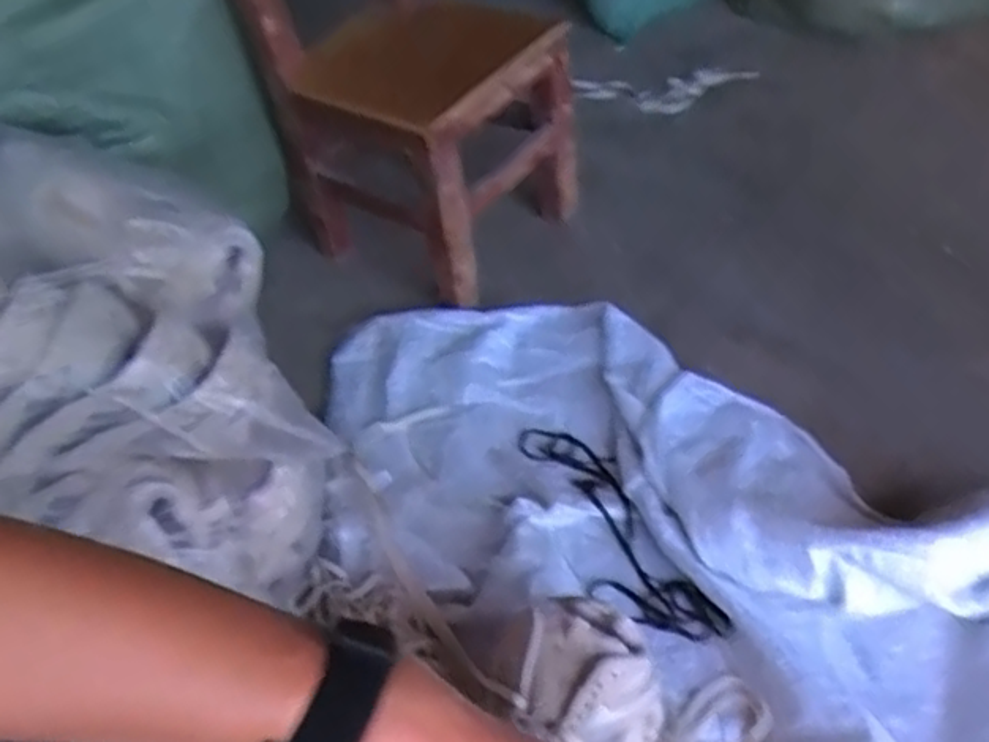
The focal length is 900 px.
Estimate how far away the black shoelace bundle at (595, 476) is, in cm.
99.8
